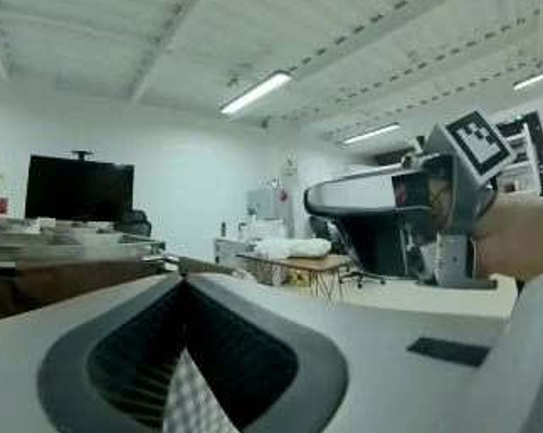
The distance between the camera and the surface at (214,56) comes out to 2.5 m.
From the surface at (37,128) to the surface at (29,32) it is 1.2 m.
From the surface at (375,153) to the surface at (367,116) it is 1.8 m.
From the camera's viewpoint, the closer of the surface at (37,128) and the surface at (375,153) is the surface at (37,128).
In the real scene, the surface at (214,56) and the surface at (51,222) are separated by 2.6 m, point to point.
